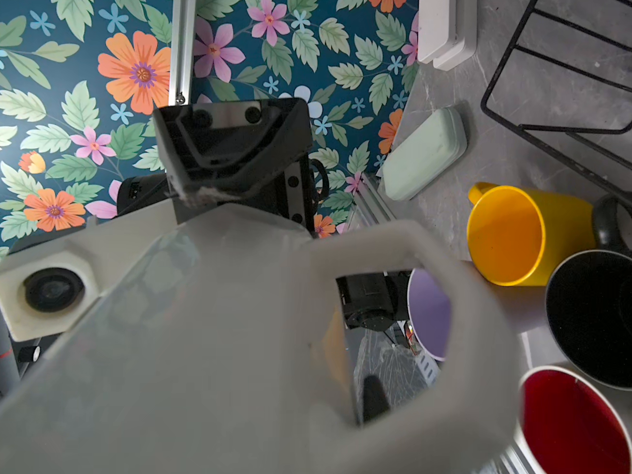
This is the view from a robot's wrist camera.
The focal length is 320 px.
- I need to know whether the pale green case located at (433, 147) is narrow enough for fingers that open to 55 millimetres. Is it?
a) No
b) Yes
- a
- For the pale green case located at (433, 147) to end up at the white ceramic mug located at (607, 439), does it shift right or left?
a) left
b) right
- b
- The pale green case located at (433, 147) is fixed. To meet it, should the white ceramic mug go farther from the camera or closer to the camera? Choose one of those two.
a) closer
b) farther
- b
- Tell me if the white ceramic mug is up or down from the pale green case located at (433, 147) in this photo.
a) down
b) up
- a
